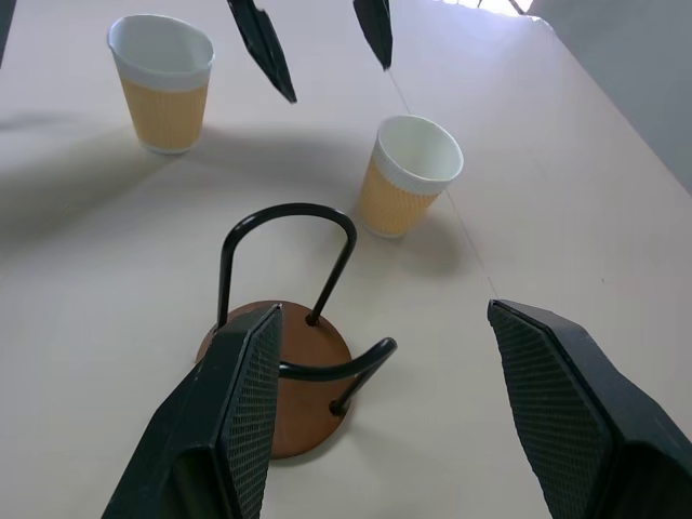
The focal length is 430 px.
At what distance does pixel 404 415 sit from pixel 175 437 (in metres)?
0.251

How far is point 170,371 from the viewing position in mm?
265

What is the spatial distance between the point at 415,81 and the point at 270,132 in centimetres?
23.2

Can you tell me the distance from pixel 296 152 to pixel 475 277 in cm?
20.3

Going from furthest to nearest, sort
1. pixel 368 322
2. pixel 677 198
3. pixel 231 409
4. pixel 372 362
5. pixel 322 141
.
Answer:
pixel 677 198
pixel 322 141
pixel 368 322
pixel 372 362
pixel 231 409

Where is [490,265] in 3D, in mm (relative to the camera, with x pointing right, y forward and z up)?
(141, 399, -6)

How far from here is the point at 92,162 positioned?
13.32 inches

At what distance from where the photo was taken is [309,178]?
1.293 feet

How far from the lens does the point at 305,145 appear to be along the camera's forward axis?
1.363ft

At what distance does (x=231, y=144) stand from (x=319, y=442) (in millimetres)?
268

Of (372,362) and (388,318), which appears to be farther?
(388,318)

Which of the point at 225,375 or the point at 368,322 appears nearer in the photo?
the point at 225,375

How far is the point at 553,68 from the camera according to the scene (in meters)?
0.696

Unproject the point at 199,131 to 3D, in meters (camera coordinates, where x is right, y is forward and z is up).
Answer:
(-0.122, 0.369, 0.111)

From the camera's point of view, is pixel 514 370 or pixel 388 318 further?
pixel 388 318

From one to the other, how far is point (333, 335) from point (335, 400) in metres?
0.047

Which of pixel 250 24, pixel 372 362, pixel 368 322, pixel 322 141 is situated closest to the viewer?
pixel 372 362

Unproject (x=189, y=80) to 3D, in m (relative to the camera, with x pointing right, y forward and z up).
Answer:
(-0.111, 0.313, 0.132)

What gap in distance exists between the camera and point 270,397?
89 mm

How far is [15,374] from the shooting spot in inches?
9.47

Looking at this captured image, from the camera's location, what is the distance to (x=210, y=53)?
335 millimetres

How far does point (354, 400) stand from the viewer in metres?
0.284

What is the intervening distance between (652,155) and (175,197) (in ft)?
2.249
